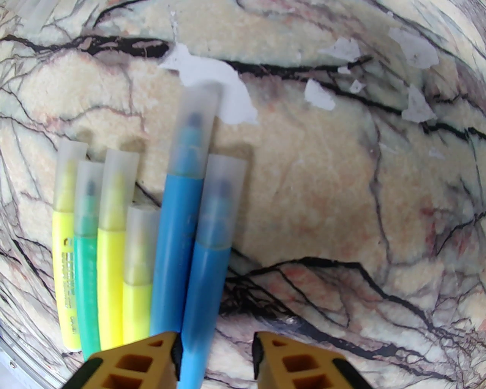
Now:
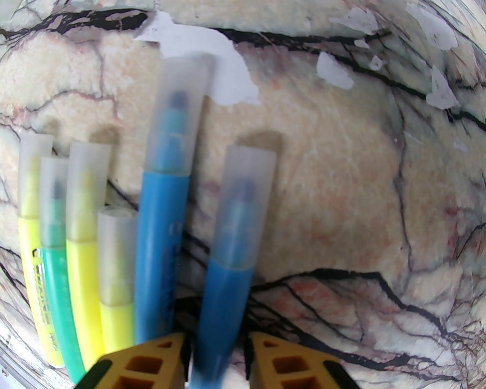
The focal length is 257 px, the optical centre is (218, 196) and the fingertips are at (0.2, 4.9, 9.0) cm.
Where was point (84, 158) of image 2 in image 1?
[117, 162]
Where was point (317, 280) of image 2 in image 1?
[305, 266]
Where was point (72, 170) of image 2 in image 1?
[107, 172]
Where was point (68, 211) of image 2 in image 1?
[102, 205]
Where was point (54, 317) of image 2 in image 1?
[78, 299]
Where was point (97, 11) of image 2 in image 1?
[123, 38]
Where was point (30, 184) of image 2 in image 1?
[66, 182]
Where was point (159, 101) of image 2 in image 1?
[179, 120]
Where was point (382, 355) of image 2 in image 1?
[369, 343]
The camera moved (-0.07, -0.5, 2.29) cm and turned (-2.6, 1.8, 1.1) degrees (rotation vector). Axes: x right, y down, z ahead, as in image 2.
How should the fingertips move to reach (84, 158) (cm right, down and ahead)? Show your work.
Match in image 1: (117, 162)
Lens distortion: too large to triangulate
Depth ≈ 7.8 cm
Right of the camera ≈ -4.6 cm
Down from the camera ≈ -1.3 cm
Offset = (right, down, depth) − fingertips = (-4.6, -1.3, 7.8) − (0.2, 4.9, 9.0) = (-4.8, -6.2, -1.2) cm
Is that point where the fingertips would close? no
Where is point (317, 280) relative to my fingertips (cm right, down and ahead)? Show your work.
Match in image 1: (305, 266)
Lens distortion: small
Without the rotation = (305, 266) rotated by (2.6, -1.8, -1.1) degrees = (296, 251)
Parallax in y = 251 − 280 = -29 px
Pixels from centre = 251 − 196 = 55 px
Depth = (focal length × move down − pixels from centre × move ahead) / parallax = (257 × (-0.5) − 55 × 2.29) / (-29) = (-128.5 − 125.95) / (-29) = -254.45 / (-29) = 8.8 cm
Right of the camera ≈ 3.7 cm
Down from the camera ≈ 3.1 cm
Offset = (right, down, depth) − fingertips = (3.7, 3.1, 8.8) − (0.2, 4.9, 9.0) = (3.5, -1.8, -0.2) cm
Is that point where the fingertips would close? maybe
